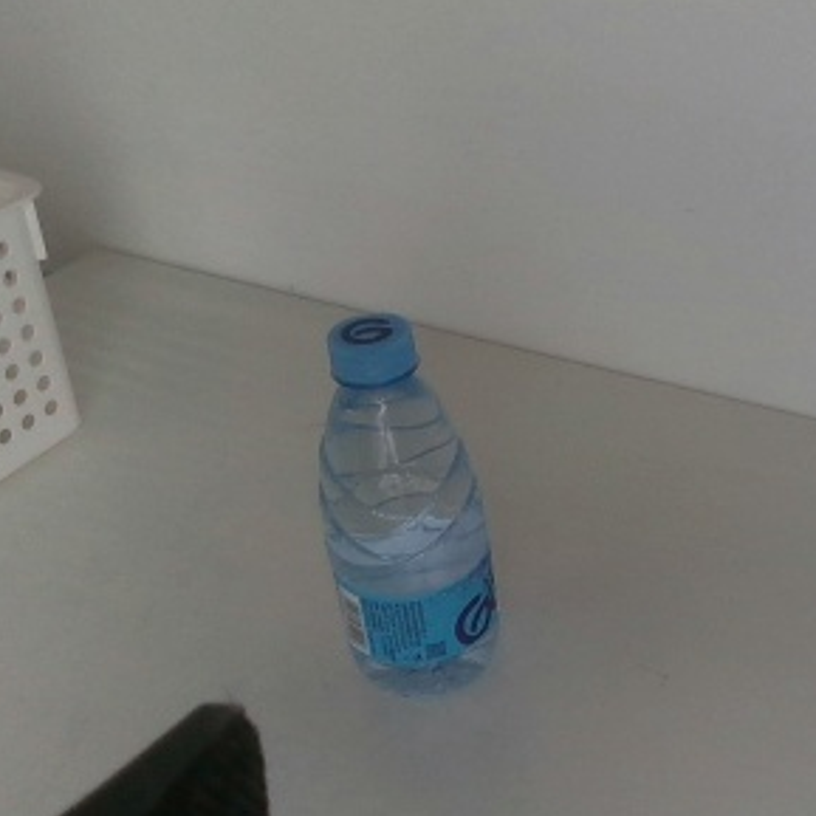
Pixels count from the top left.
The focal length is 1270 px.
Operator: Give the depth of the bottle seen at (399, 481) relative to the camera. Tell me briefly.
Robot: 47.7 cm or so.
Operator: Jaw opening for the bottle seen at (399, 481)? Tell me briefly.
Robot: Around 6.0 cm, I'd say.
